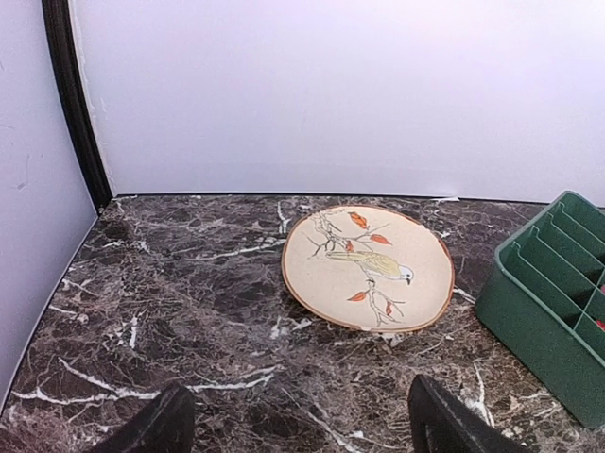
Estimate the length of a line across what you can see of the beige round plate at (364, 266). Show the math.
Physical size ≈ 19.4 cm
Edge pixels: (283, 251), (453, 285)
Size in the image = √((453 - 283)² + (285 - 251)²) = 173 px
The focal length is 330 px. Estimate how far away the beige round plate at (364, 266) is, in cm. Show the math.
Depth = focal length × physical size / size in the image = 330 × 19.4 / 173 = 37.0 cm
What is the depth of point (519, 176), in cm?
50.1
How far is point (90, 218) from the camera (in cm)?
50.3
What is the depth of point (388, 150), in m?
0.478
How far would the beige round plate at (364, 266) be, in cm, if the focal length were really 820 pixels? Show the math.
Depth = focal length × physical size / size in the image = 820 × 19.4 / 173 = 92.0 cm
